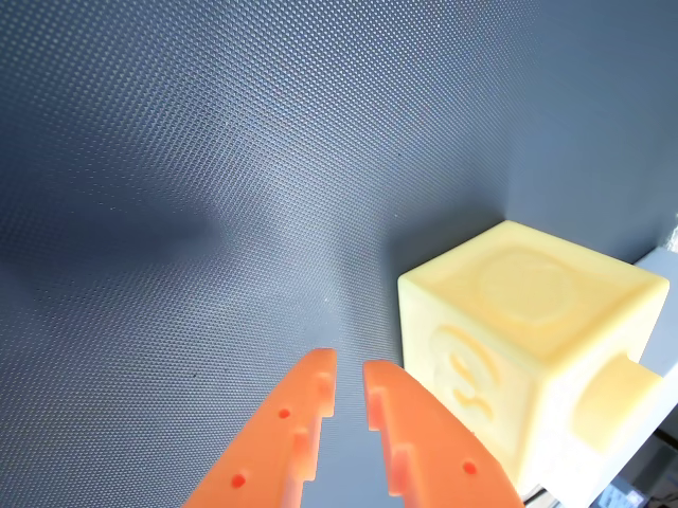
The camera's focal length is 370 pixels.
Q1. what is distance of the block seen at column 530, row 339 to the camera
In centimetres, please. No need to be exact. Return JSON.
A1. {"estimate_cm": 16}

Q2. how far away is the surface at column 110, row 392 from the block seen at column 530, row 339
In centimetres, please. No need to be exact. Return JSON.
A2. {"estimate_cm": 19}

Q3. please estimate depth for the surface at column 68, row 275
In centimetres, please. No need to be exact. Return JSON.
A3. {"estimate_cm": 14}

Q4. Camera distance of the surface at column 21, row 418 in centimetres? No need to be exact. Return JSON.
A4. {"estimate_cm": 15}

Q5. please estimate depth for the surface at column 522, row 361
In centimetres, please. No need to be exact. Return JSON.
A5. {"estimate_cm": 16}

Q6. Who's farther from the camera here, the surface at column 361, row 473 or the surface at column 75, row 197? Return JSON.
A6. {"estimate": "surface at column 361, row 473"}

